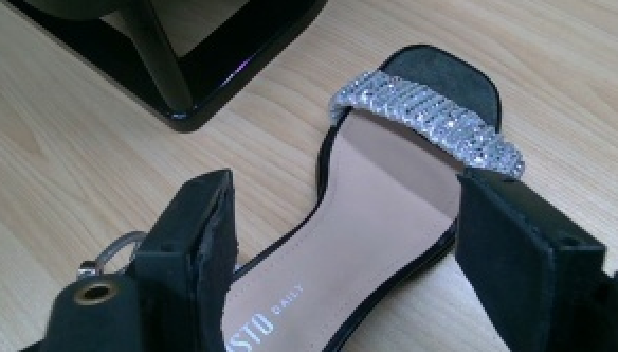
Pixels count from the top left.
Q: distance camera the surface at <252, 34>
Use cm.
A: approx. 29.3 centimetres
Q: Estimate, in the real 3D scene, the distance from the surface at <316, 102> to the surface at <85, 200>. Use cm.
A: approx. 14.2 centimetres
Q: please estimate depth for the sandal at <371, 223>
Use cm. Don't guess: give 'missing' if it isn't shown.
A: approx. 21.2 centimetres
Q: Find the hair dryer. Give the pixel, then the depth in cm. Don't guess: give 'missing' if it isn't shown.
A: missing
